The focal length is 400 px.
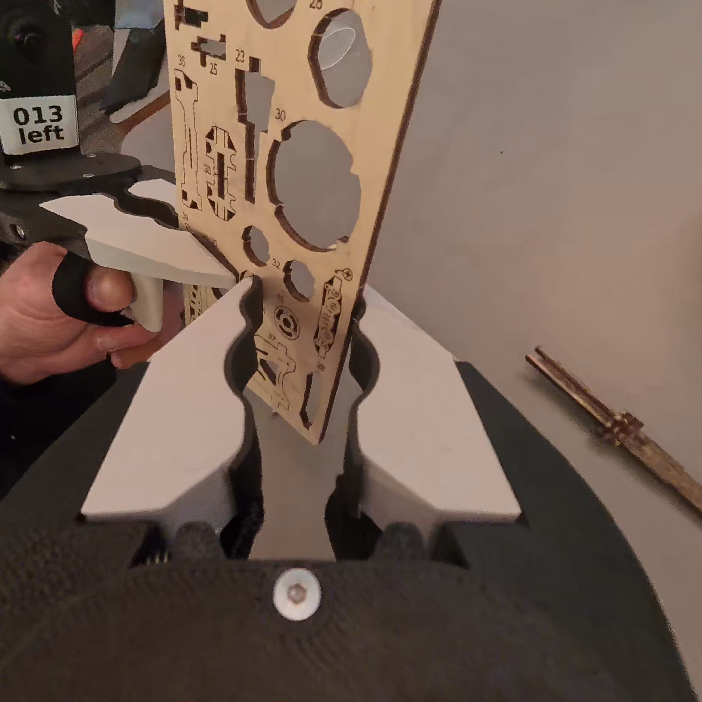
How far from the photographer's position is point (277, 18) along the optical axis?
361 millimetres

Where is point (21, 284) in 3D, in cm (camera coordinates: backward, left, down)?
(-18.5, 17.0, -3.5)

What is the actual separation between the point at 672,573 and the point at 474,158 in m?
0.207

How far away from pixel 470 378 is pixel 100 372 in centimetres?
28.6

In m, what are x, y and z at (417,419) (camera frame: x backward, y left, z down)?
(-0.082, -0.013, 0.013)

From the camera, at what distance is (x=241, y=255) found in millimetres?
141

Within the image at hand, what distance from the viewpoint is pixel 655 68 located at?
0.220 m

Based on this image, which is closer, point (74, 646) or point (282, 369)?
point (74, 646)

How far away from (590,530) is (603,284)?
15.7 centimetres

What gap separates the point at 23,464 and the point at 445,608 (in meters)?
0.354

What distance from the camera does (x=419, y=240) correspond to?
0.754 feet

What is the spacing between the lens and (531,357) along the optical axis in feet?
0.583

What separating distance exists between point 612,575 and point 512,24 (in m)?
0.328

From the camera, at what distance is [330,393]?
0.140 m

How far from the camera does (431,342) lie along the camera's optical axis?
104 millimetres

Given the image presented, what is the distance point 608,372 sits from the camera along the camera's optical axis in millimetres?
180

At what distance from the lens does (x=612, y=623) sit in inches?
2.29

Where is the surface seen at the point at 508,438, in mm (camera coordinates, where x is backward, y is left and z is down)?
(-81, -29, 16)

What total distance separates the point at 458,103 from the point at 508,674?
0.289 m
